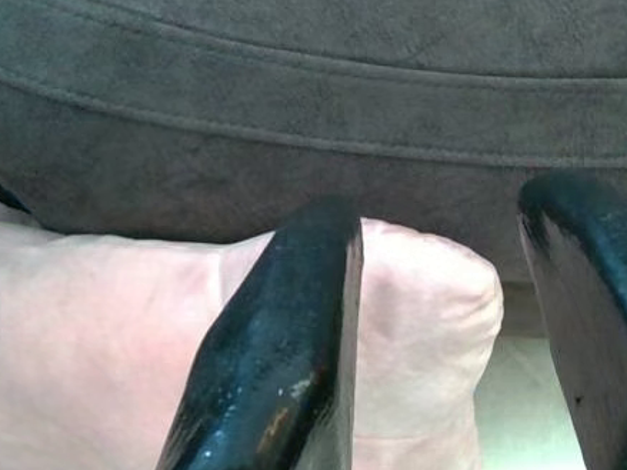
When you look at this picture and think about how far things are from the camera, which would you say is nearer, the surface at (x=556, y=210) or the surface at (x=544, y=43)?
surface at (x=556, y=210)
what is distance of the surface at (x=122, y=166) to the camera
In m, please. Digits only.
0.272
The surface at (x=353, y=35) further away than the surface at (x=389, y=403)?
No.
I want to know how far the surface at (x=210, y=205) is from the camera. In m, please. Digits only.
0.285
distance the surface at (x=122, y=166) and the surface at (x=353, y=35)
In m, please. Digits only.
0.125
